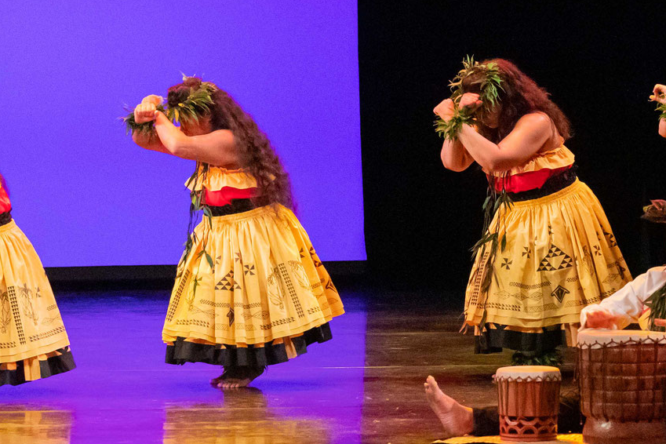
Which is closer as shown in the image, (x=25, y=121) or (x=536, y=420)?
(x=536, y=420)

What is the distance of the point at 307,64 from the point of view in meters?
18.3

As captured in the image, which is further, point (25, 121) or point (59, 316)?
point (25, 121)

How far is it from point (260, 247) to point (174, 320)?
394 millimetres

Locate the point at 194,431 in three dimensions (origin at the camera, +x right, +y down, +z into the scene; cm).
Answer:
(-40, 60, 973)

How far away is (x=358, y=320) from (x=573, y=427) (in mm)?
6510

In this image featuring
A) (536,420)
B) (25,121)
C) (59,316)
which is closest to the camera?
(536,420)

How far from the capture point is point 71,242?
18.3 m

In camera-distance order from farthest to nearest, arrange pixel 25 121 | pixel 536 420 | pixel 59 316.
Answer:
pixel 25 121
pixel 59 316
pixel 536 420

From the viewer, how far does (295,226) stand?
1211cm

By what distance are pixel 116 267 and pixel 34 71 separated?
1308mm

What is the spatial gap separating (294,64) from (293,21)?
0.77 ft

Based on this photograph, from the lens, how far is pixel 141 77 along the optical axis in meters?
18.0

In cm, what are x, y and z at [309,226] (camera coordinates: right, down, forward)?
(-13, 2, 1852)

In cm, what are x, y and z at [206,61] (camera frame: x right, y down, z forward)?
(-68, -86, 1807)

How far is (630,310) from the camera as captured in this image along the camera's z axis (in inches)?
370

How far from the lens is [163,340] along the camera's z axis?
42.7ft

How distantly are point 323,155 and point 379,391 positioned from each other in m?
7.03

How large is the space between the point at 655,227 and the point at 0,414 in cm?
748

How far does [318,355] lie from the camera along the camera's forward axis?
1352 cm

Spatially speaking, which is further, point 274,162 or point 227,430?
point 274,162

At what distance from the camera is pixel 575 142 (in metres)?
18.4

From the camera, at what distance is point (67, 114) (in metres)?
18.0
